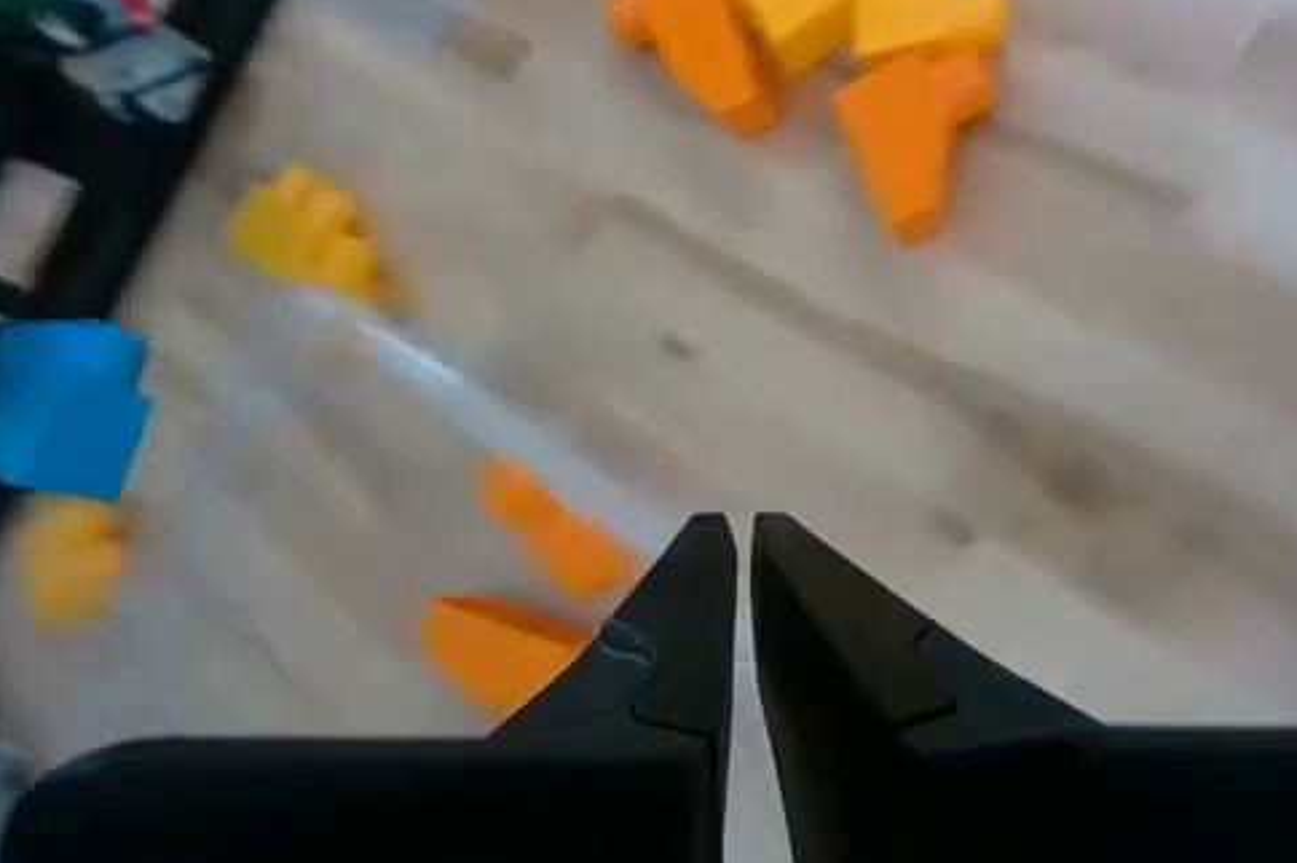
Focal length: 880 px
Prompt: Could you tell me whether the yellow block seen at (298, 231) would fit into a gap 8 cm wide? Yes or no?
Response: yes

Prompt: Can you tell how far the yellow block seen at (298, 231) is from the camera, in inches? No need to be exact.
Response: around 18 in

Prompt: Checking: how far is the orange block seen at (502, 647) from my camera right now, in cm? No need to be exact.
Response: around 37 cm

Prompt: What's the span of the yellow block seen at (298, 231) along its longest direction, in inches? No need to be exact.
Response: around 4 in

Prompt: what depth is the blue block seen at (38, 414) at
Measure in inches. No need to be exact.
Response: around 12 in

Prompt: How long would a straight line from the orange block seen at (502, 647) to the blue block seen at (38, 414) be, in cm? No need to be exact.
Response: around 19 cm

